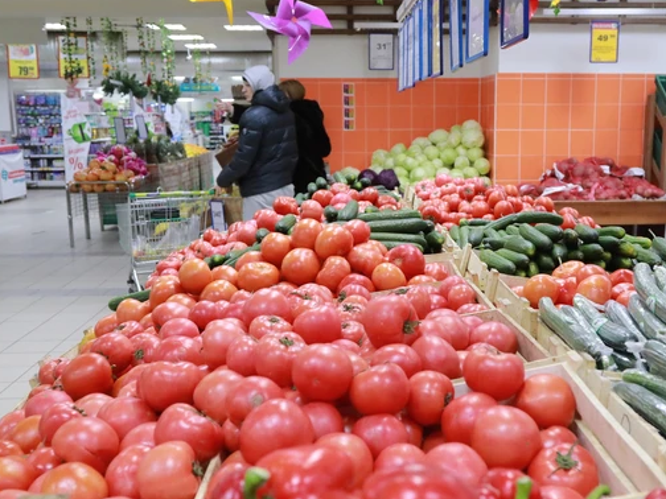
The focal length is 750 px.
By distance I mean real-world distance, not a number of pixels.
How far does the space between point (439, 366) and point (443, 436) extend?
210 mm

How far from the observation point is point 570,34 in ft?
25.6

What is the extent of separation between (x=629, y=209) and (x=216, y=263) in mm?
4567

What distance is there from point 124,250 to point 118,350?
7.81m

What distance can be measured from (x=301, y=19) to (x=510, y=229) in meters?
2.72

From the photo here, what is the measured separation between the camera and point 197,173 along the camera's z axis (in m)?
14.7

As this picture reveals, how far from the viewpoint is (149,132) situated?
513 inches

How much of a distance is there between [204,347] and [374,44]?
292 inches

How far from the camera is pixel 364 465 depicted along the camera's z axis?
157 cm

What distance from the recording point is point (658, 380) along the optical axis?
1.78 m

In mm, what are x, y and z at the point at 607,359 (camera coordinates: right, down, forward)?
(768, 309, 2023)

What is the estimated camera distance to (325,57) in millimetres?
9147

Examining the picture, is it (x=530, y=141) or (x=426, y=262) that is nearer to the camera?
(x=426, y=262)

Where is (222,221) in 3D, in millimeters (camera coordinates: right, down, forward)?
(-981, -252, 6829)

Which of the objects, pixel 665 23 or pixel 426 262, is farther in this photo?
pixel 665 23

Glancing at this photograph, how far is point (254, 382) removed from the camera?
5.76 ft

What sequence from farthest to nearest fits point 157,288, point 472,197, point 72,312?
point 72,312, point 472,197, point 157,288

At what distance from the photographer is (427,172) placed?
8.01m

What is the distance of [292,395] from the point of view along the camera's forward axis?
71.5 inches

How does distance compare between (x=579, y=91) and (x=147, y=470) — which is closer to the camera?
(x=147, y=470)

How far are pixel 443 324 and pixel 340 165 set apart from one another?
7303 millimetres

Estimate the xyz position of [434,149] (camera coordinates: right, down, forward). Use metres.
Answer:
(1.14, -1.12, 8.33)

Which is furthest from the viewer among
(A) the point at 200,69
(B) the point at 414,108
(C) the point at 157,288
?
(A) the point at 200,69
